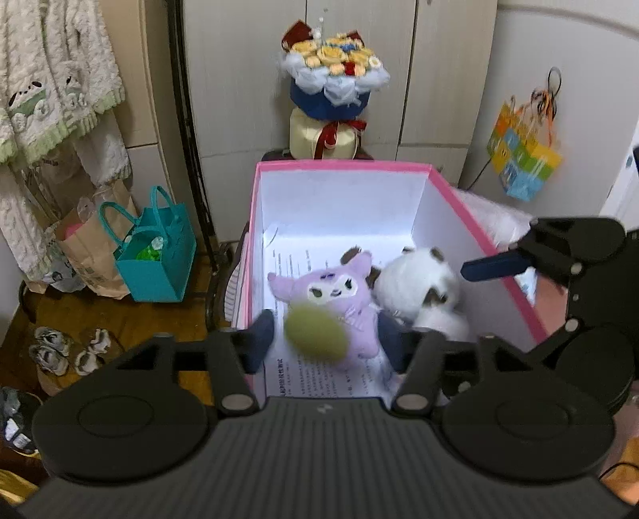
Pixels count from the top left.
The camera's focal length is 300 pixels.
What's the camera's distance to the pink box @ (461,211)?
274 millimetres

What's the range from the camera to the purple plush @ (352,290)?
276 millimetres

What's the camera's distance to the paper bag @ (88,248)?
710 millimetres

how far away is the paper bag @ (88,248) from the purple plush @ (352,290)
867 millimetres

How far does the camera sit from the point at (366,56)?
596 millimetres

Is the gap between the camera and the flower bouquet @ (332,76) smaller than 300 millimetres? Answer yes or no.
No

